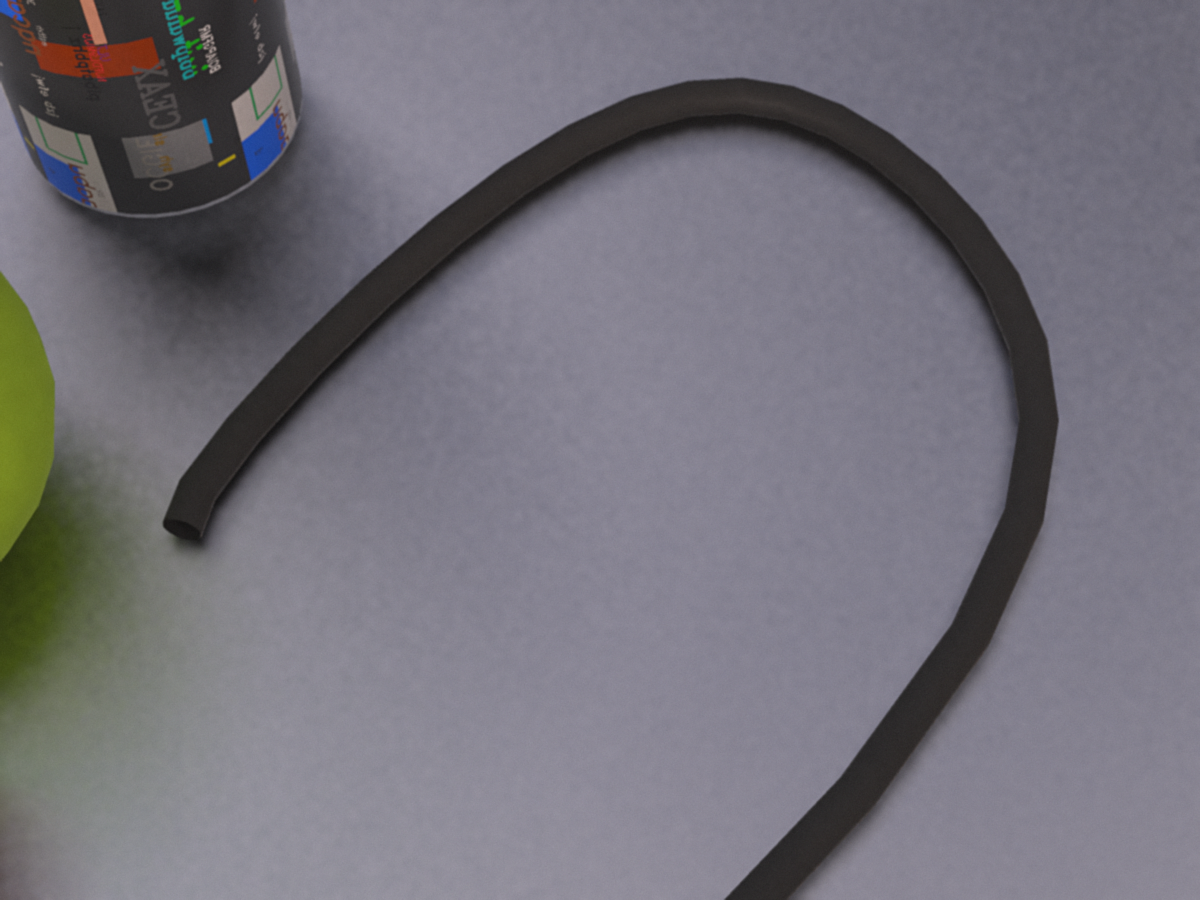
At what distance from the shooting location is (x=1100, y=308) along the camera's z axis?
0.361m

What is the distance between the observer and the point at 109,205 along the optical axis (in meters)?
0.367

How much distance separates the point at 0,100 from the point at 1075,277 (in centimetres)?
20.7

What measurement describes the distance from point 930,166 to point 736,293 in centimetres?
4.4

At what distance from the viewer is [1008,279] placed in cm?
35.6

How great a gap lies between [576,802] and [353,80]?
0.155 metres

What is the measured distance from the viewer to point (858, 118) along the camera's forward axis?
1.232ft

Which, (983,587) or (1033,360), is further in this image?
(1033,360)

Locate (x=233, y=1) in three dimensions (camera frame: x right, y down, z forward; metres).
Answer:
(-0.062, -0.075, 0.338)

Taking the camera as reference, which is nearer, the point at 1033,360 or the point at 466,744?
the point at 466,744

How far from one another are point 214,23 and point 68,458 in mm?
78

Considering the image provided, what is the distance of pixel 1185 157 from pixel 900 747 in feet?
0.449

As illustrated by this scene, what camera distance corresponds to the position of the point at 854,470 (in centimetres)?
34.4

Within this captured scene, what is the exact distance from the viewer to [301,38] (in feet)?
1.302

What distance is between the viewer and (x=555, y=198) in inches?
14.78

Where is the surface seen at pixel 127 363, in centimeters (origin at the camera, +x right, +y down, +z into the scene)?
(-8.4, -1.5, 35.7)

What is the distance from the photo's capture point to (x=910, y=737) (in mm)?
312

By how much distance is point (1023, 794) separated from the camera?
313 millimetres

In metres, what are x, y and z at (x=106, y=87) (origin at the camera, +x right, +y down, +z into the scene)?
(-0.083, -0.061, 0.339)

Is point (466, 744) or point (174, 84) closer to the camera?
point (466, 744)

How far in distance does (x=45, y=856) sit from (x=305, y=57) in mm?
165
